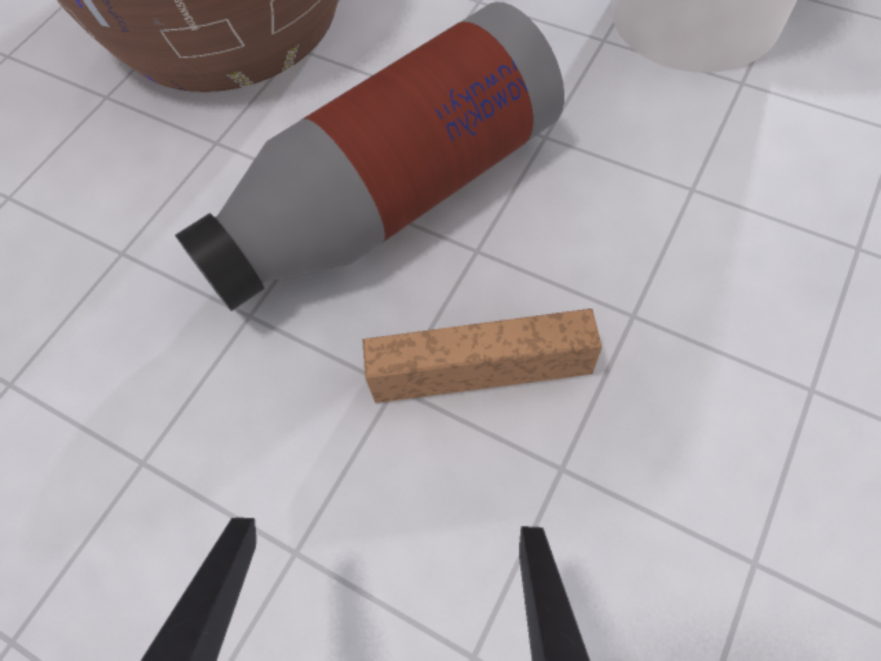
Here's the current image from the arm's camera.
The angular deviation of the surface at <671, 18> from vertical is 2°.
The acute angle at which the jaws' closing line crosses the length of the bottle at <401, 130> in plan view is 41°.
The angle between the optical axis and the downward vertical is 27°.
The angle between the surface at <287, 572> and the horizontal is 0°.
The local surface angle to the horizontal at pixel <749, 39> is 88°.
